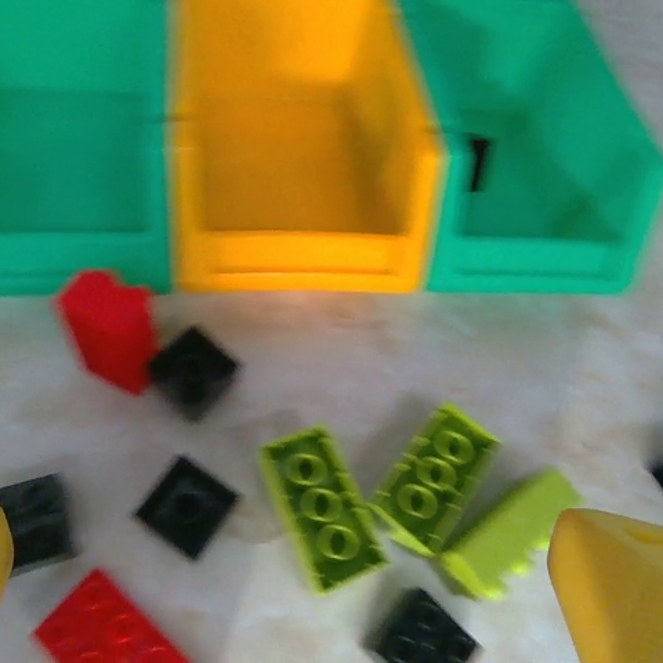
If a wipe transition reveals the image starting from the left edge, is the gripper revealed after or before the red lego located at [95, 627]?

after

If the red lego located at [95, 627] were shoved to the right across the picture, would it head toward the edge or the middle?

the middle

